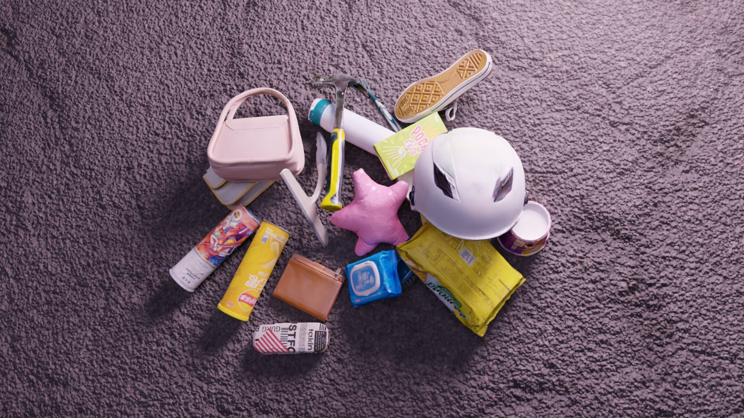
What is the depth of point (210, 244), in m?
1.14
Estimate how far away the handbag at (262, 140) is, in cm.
117.3
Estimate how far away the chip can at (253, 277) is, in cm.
115.6
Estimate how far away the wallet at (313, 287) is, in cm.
115.2
